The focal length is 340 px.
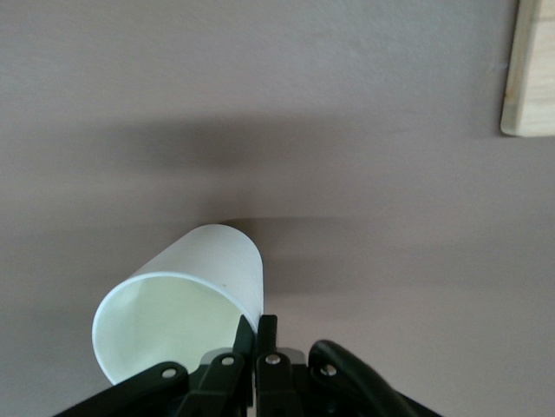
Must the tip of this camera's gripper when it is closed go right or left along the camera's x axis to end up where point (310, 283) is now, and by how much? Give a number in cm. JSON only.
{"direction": "right", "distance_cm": 3.2}

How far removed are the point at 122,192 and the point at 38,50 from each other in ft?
0.29

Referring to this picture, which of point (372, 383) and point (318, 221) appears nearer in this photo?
point (372, 383)

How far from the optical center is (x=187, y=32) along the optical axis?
7.11 inches

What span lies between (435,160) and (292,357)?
14.1 centimetres

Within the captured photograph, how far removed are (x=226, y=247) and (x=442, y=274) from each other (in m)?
0.14

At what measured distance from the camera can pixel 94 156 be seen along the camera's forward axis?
20.5 cm

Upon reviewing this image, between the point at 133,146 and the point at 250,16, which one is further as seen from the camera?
the point at 133,146

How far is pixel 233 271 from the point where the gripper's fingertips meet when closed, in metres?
0.03

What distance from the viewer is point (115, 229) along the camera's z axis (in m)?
0.22

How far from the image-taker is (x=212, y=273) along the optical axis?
144 millimetres

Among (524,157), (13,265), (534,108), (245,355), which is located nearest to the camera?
(245,355)

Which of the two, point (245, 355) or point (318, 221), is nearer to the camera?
point (245, 355)

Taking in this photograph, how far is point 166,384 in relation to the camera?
0.10 meters

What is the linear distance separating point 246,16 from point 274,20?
0.049ft

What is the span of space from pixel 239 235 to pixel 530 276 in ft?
0.63

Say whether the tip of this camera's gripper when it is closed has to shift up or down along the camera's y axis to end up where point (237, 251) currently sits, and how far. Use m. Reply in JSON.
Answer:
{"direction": "up", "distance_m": 0.037}

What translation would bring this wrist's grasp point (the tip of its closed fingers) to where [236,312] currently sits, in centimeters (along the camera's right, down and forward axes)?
(-1.5, 0.2, 3.9)

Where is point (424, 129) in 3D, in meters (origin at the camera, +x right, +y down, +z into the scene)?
(0.083, -0.046, 0.192)

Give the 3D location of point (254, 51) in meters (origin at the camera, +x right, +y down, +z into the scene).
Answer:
(-0.014, -0.086, 0.183)

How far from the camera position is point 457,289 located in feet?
0.74

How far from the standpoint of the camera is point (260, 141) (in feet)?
0.65

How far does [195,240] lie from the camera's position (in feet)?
0.59

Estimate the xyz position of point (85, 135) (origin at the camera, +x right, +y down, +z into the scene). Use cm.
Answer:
(-11.7, -4.5, 20.1)

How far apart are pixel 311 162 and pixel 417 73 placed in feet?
0.25

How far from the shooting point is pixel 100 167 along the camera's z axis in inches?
8.16

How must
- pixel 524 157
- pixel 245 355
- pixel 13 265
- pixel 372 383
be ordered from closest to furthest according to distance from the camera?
pixel 372 383
pixel 245 355
pixel 524 157
pixel 13 265
